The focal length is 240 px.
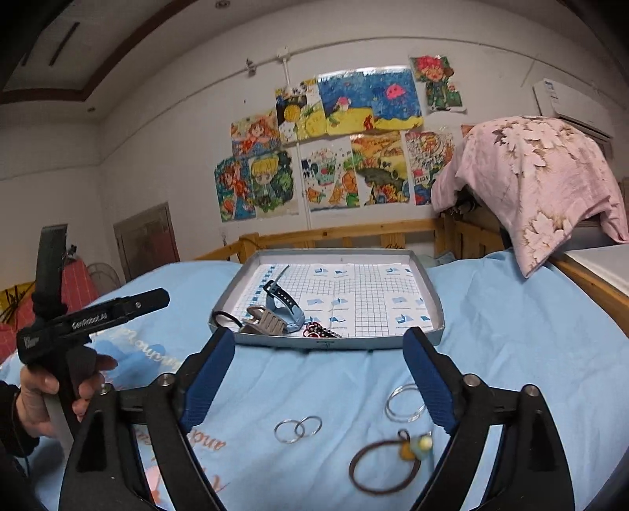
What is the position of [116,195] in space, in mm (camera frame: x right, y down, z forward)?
(-1864, -656, 1609)

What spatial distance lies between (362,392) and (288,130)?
1.250 metres

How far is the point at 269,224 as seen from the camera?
1.315 meters

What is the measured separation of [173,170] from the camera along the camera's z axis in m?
1.372

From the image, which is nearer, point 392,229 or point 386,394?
point 386,394

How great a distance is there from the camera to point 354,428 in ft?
0.626

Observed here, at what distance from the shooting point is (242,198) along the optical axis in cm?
130.7

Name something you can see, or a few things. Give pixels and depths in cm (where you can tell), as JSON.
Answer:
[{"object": "pink quilt", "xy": [542, 177]}, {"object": "charm", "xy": [383, 465], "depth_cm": 14.2}, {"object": "wooden bed rail", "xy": [354, 232], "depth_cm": 116.9}]

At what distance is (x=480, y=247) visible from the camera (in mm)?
731

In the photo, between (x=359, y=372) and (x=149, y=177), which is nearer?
(x=359, y=372)

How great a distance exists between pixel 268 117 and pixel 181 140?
0.671m

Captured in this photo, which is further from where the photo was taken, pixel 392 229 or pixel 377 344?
pixel 392 229

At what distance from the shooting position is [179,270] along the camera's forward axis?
0.525 metres

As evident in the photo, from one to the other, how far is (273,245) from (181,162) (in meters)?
0.891

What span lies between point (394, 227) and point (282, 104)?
35.02 inches

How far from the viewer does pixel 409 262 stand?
0.489 metres

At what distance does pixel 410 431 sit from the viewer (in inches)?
6.63

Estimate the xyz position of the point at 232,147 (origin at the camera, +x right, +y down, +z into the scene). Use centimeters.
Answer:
(-48.4, -68.9, 123.1)
